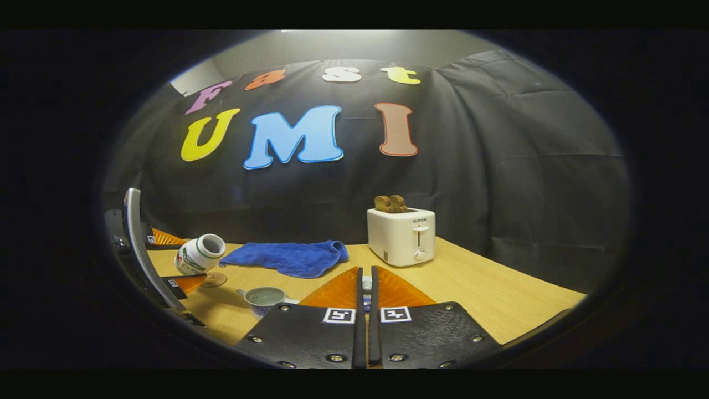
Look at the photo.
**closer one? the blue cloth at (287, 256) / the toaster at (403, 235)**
That would be the toaster.

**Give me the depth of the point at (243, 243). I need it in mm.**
Its depth is about 645 millimetres.

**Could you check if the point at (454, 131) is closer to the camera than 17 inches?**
nope

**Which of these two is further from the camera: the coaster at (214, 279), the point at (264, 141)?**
The point at (264, 141) sits farther back.

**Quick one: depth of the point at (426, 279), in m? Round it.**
0.32 metres from the camera.

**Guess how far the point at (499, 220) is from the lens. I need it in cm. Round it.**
It's roughly 45 centimetres from the lens.

